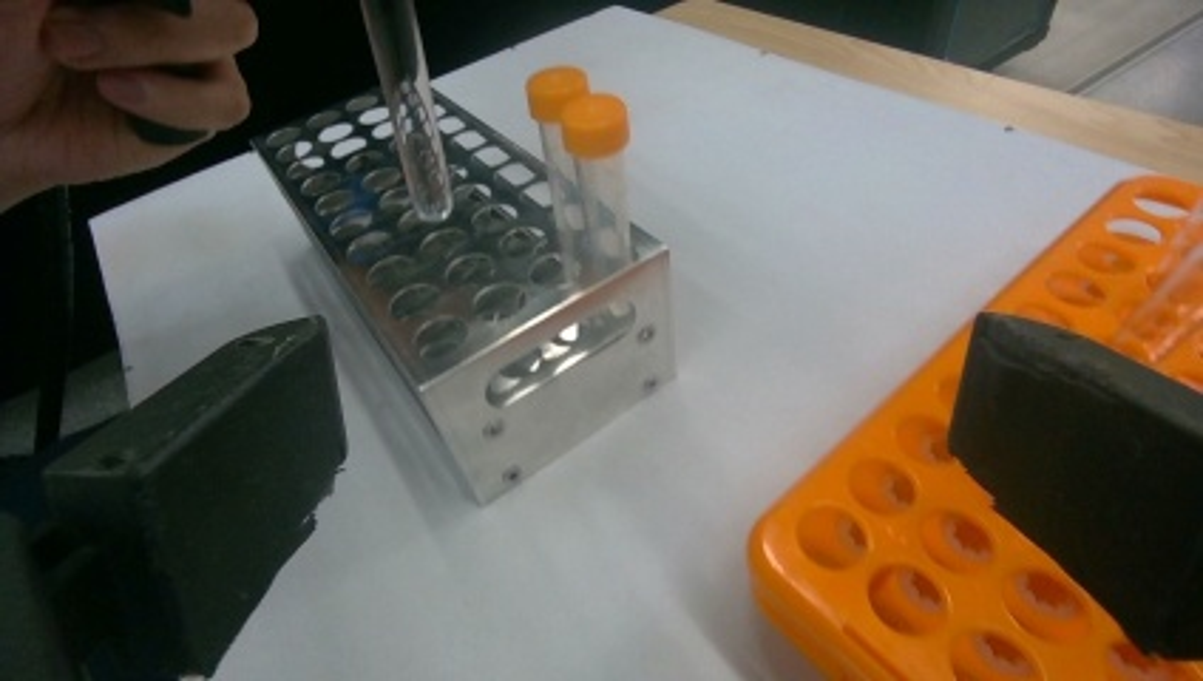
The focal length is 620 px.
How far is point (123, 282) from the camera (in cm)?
39.0
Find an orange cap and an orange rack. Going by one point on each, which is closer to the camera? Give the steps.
Orange cap: at (594, 123), depth ≈ 18.4 cm
Orange rack: at (912, 591), depth ≈ 15.6 cm
Depths: 15.6 < 18.4
Closer: orange rack
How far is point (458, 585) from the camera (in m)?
0.223
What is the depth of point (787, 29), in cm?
56.5
